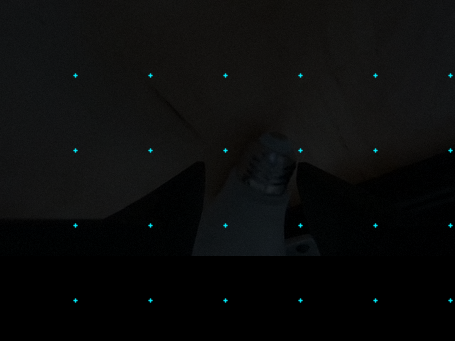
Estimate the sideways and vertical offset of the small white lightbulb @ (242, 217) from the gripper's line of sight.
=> Needs 0.4cm to the left and 3.2cm down to point at the small white lightbulb @ (242, 217).
